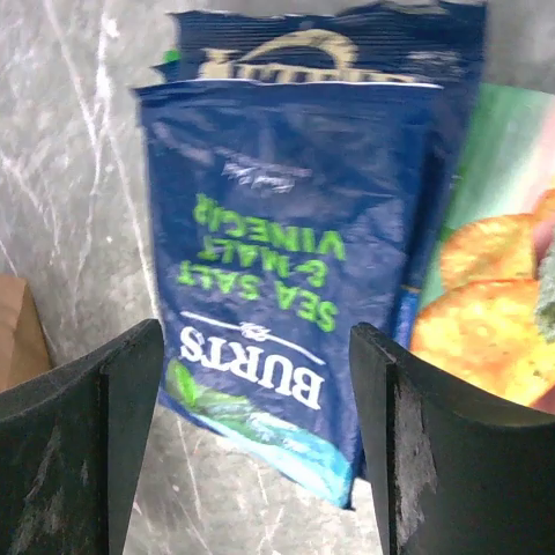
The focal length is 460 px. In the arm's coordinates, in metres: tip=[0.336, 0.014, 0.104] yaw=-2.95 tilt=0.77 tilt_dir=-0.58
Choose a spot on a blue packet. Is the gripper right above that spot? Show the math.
Blue packet: at (278, 265)
Spot straight below the gripper: (332, 281)
Offset right in the picture ≈ -0.025 m
Offset up in the picture ≈ 0.003 m
Picture right, in the arm's axes = (cos(yaw), sin(yaw)) = (cos(-2.95), sin(-2.95)) = (-0.982, -0.190)
Picture up, in the arm's axes = (-sin(yaw), cos(yaw)) = (0.190, -0.982)
Move = offset right · picture right + offset up · picture up = -0.025 · (-0.982, -0.190) + 0.003 · (0.190, -0.982) = (0.025, 0.002) m
New position = tip + move = (0.336, 0.014) + (0.025, 0.002) = (0.361, 0.016) m
Length of the move = √(0.025² + 0.002²) = 0.025 m
Lined up (within 0.02 m)? 0.025 ≥ 0.02, so no
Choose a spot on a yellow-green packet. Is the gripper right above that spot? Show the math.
Yellow-green packet: at (518, 301)
Spot straight below the gripper: (332, 281)
Offset right in the picture ≈ 0.067 m
Offset up in the picture ≈ 0.002 m
Picture right, in the arm's axes = (cos(yaw), sin(yaw)) = (cos(-2.95), sin(-2.95)) = (-0.982, -0.190)
Picture up, in the arm's axes = (-sin(yaw), cos(yaw)) = (0.190, -0.982)
Move = offset right · picture right + offset up · picture up = 0.067 · (-0.982, -0.190) + 0.002 · (0.190, -0.982) = (-0.065, -0.015) m
New position = tip + move = (0.336, 0.014) + (-0.065, -0.015) = (0.271, -0.001) m
Length of the move = √((-0.065)² + (-0.015)²) = 0.067 m
Lined up (within 0.02 m)? 0.067 ≥ 0.02, so no
